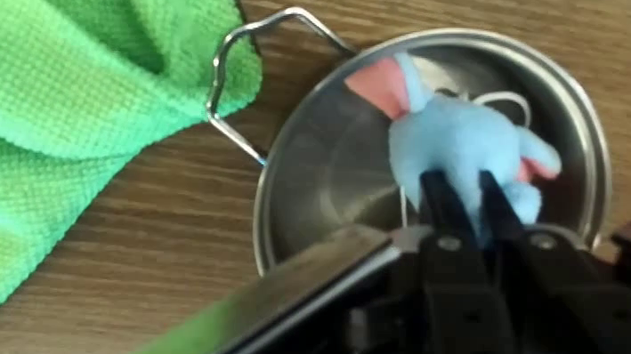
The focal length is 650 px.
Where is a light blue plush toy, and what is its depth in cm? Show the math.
Pixel: (452, 137)
Edges: (409, 200), (471, 101)
Span in the image = √((471 − 409)² + (200 − 101)²) = 117 px
Actual span ≈ 3.2 cm
Distance = focal length × actual span / span in the image = 650 × 3.2 / 117 = 17.8 cm
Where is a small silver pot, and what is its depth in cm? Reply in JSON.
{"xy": [326, 186], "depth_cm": 20.5}
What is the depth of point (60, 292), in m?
0.200
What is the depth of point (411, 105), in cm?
18.8
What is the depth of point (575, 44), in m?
0.209
